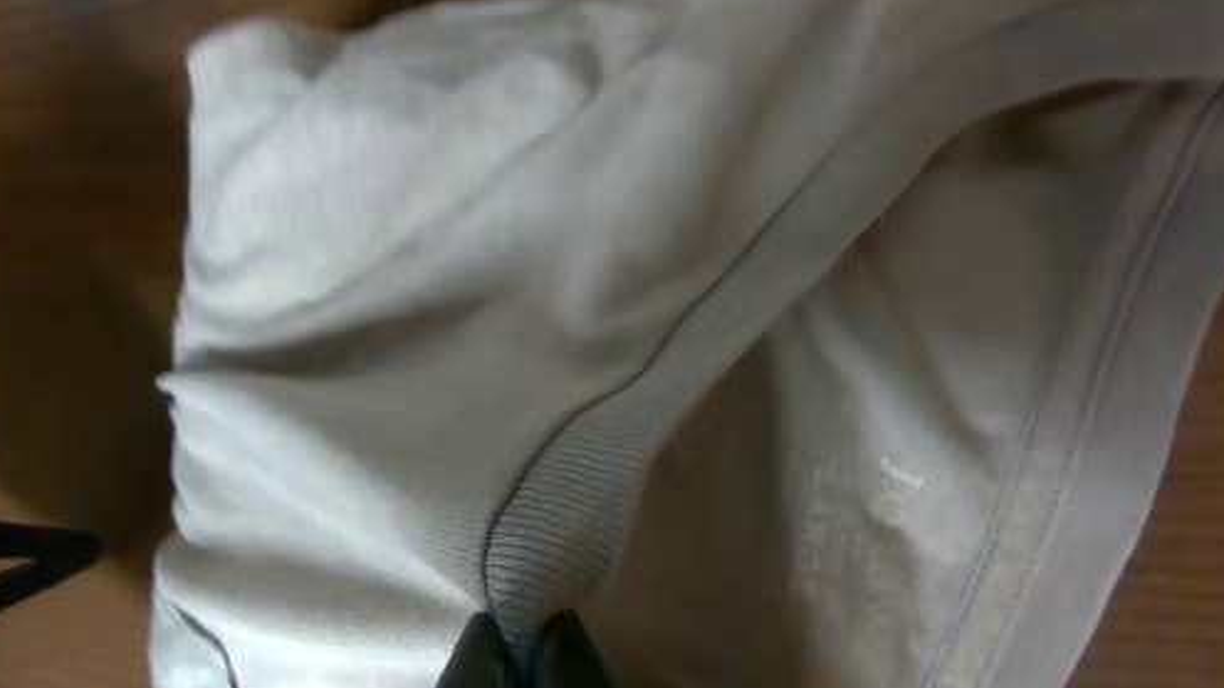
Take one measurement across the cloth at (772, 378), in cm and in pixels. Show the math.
Actual size ~ 19.7 cm
Edges: (174, 373), (1185, 382)
Apparent size = sqrt((1185 - 174)**2 + (382 - 373)**2) = 1011 px
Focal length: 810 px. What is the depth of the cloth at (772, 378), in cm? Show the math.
Depth = focal length * actual size / apparent size = 810 * 19.7 / 1011 = 15.8 cm
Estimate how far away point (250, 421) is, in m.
0.161
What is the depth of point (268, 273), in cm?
16.4
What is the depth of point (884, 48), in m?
0.141
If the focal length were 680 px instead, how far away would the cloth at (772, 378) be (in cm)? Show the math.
Depth = focal length * actual size / apparent size = 680 * 19.7 / 1011 = 13.3 cm
